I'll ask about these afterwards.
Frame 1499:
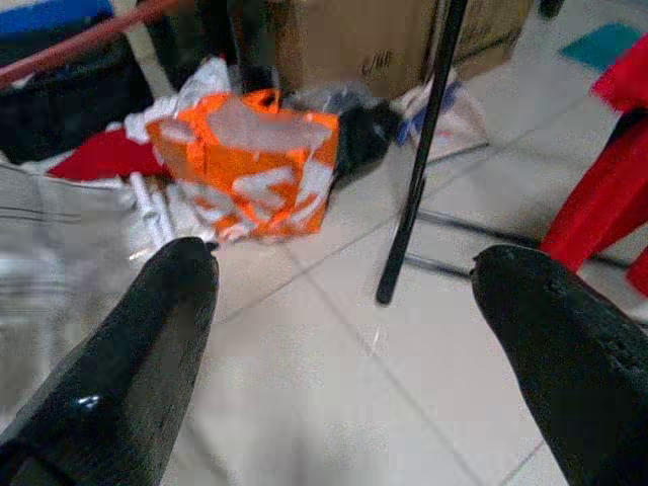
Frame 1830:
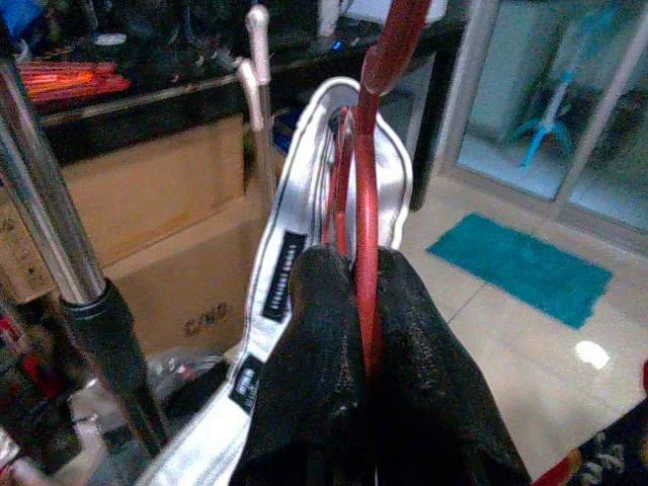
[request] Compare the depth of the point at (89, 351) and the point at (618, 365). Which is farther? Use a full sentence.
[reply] Of the two, the point at (89, 351) and the point at (618, 365), the farther is the point at (618, 365).
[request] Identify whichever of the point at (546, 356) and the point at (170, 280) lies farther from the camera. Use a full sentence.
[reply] Of the point at (546, 356) and the point at (170, 280), the one farther from the camera is the point at (546, 356).
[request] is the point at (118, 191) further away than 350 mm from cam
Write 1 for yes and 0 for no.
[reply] 1
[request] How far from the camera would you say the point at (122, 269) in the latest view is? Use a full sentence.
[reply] In camera coordinates, the point at (122, 269) in the latest view has a depth of 725 mm.
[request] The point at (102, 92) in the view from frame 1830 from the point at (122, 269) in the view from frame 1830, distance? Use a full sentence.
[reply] Going straight from the point at (102, 92) in the view from frame 1830 to the point at (122, 269) in the view from frame 1830 covers 301 mm.
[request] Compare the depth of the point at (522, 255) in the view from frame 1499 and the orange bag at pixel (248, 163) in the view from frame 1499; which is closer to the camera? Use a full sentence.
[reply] In the comparison between the point at (522, 255) in the view from frame 1499 and the orange bag at pixel (248, 163) in the view from frame 1499, the closer to the camera is the point at (522, 255) in the view from frame 1499.
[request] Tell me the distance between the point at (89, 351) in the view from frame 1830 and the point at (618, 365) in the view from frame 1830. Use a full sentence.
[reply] The distance from the point at (89, 351) in the view from frame 1830 to the point at (618, 365) in the view from frame 1830 is 1192 mm.
